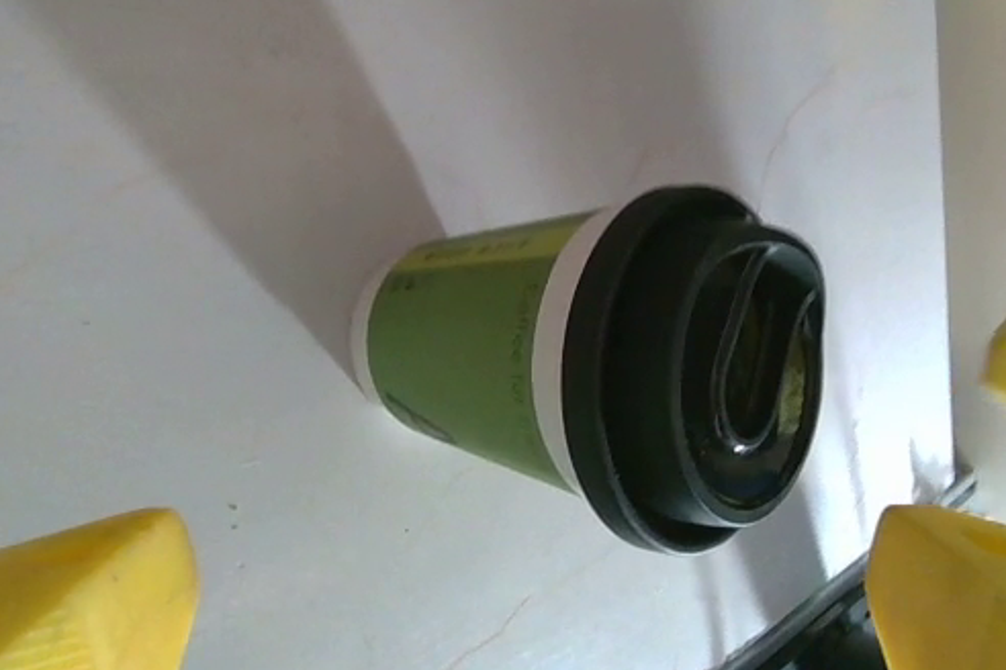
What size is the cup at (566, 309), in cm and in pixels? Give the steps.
Physical size: about 12.2 cm
Endpoints: (436, 241), (810, 436)
Size in pixels = sqrt((810 - 436)^2 + (436 - 241)^2) = 422 px
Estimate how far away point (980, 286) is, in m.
0.700
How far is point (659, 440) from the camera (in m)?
0.170
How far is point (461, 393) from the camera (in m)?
0.212
